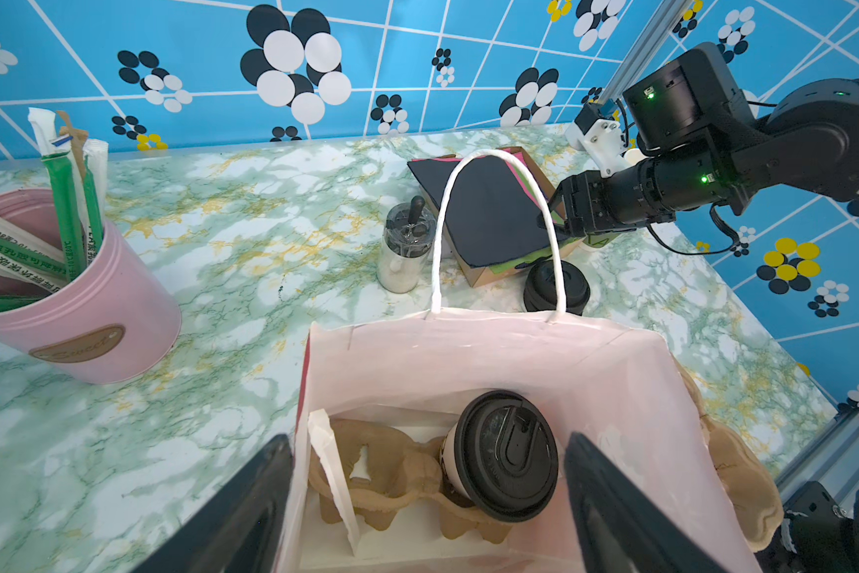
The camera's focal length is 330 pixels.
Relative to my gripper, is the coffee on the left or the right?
Relative to my fingers, the coffee is on my right.
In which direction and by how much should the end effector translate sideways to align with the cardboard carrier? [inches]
The left/right gap between the gripper fingers and the cardboard carrier measures 1.8 in left.
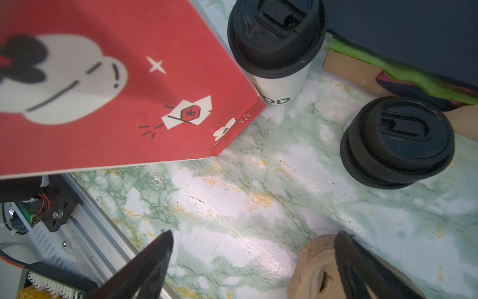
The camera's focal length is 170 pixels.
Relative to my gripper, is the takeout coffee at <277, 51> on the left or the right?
Relative to my fingers, the takeout coffee at <277, 51> is on my right.
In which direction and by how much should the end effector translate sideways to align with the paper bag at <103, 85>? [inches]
The left/right gap between the gripper fingers and the paper bag at <103, 85> measures 2.6 in left.
